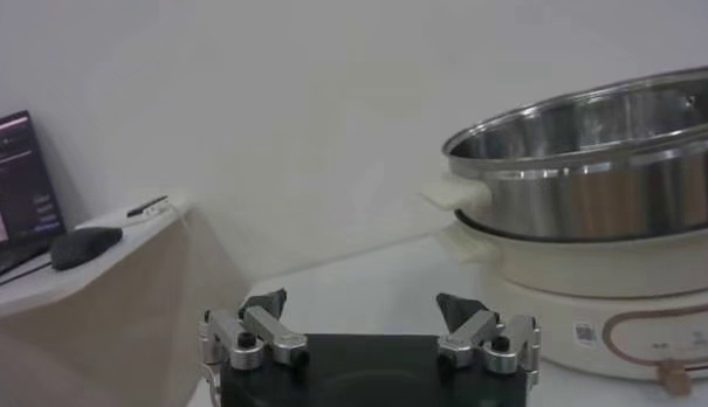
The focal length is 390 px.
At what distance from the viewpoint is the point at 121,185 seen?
0.755 meters

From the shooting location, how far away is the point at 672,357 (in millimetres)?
317

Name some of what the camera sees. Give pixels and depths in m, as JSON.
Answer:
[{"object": "steamer", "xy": [604, 164], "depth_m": 0.280}, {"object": "laptop screen", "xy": [13, 186], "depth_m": 0.735}]

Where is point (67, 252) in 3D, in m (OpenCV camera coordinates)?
(-0.387, 0.065, 0.508)

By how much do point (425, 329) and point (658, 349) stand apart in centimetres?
24.5

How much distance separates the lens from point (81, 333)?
846 mm

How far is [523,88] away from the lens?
68.3 cm

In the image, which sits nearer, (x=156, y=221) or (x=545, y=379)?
(x=545, y=379)

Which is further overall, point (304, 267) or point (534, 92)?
point (304, 267)

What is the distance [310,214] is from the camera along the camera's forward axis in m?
0.759

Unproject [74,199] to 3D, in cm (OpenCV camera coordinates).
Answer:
(-56.8, -0.8, 76.5)

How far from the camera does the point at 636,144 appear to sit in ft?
0.881

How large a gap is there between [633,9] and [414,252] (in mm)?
536

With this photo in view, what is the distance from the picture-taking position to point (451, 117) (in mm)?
703

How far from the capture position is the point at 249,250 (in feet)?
2.566

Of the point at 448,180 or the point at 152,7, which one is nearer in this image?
the point at 448,180

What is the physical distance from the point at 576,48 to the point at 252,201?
0.643 meters

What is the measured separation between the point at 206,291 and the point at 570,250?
70.9 centimetres
